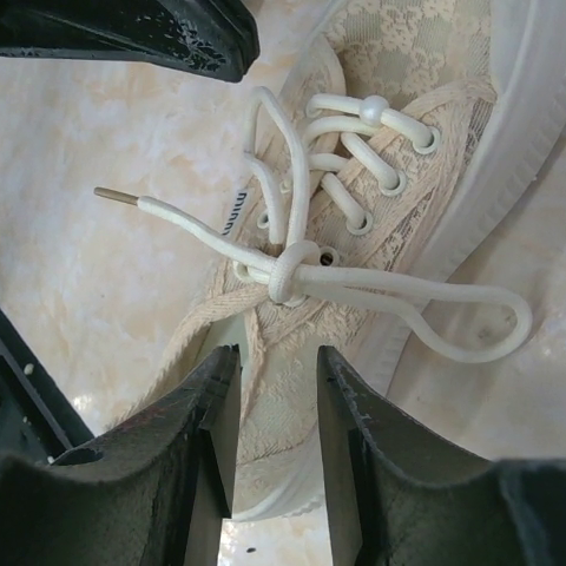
If a vertical crop line were drawn between the knot located at (304, 250) and the shoe located at (397, 144), which side, left or right, should you keep to retain the knot located at (304, 250)?

left

Rotating the picture 90 degrees counterclockwise, which would sit farther right, the shoe located at (397, 144) or the knot located at (304, 250)?

the knot

With a horizontal ruler's zero at the left edge of the photo, which has the larger reading, the shoe located at (397, 144) or the sole located at (522, 130)?

the sole

Supposing the image were spun a quarter turn twice, would the knot located at (304, 250) lie to the left or right of the sole located at (522, 130)?

right

If you crop this photo from the bottom edge upward, is the shoe located at (397, 144) the last of the two to be cut away, compared with the knot located at (304, 250)?

yes

